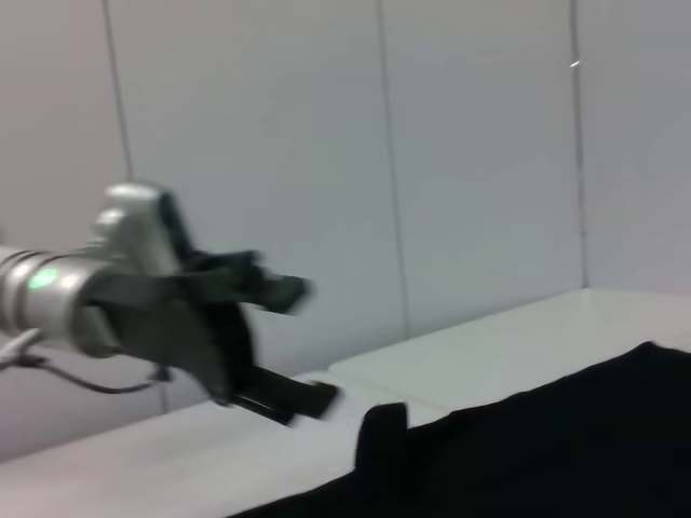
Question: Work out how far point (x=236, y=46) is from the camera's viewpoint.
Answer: 0.873m

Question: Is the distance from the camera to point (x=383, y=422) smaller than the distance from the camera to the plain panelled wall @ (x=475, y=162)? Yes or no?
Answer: Yes

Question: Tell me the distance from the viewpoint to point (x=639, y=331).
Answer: 0.913m

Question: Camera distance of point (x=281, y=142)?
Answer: 0.914m

